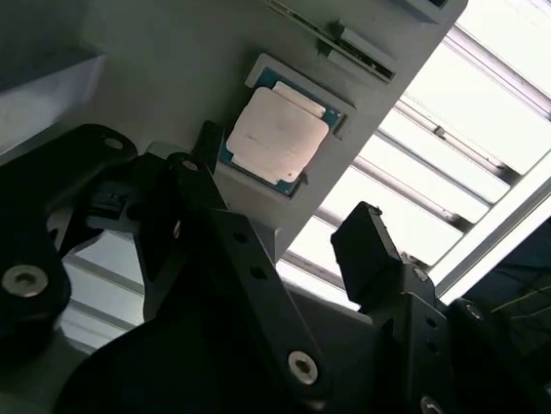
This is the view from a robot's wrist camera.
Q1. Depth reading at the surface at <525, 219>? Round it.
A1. About 10 inches.

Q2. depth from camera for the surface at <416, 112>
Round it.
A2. The camera is 8 inches from the surface at <416, 112>.

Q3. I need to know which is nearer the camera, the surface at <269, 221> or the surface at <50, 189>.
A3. The surface at <50, 189>, it seems.

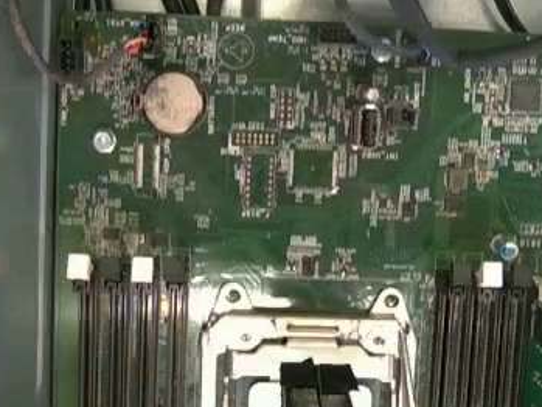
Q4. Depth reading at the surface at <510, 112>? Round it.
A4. About 9 inches.

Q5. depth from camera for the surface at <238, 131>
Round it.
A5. The camera is 8 inches from the surface at <238, 131>.

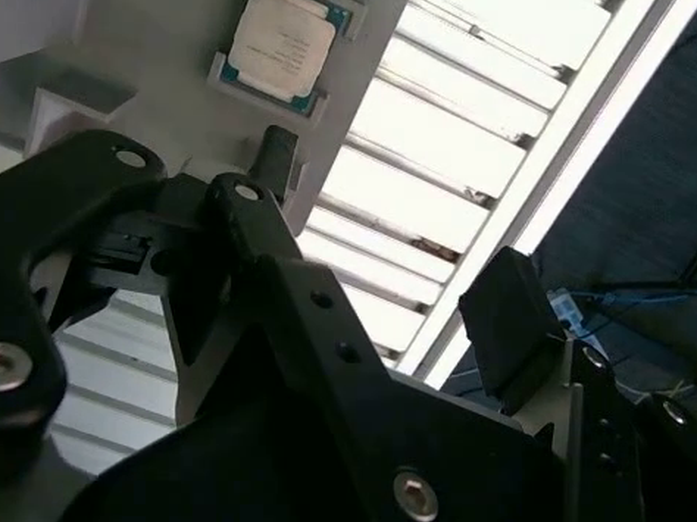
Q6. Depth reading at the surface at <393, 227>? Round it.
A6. About 13 inches.

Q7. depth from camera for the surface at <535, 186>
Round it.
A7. The camera is 13 inches from the surface at <535, 186>.

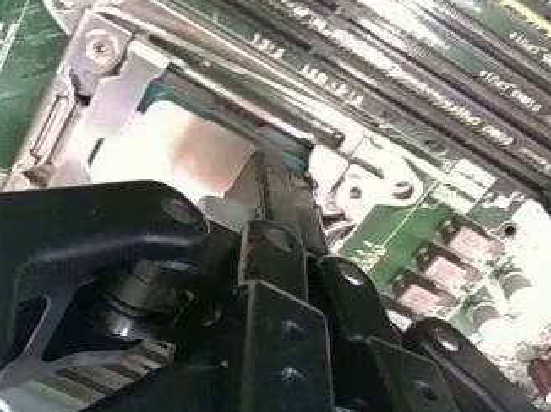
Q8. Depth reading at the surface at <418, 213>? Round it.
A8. About 7 inches.

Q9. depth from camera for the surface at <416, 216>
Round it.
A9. The camera is 7 inches from the surface at <416, 216>.

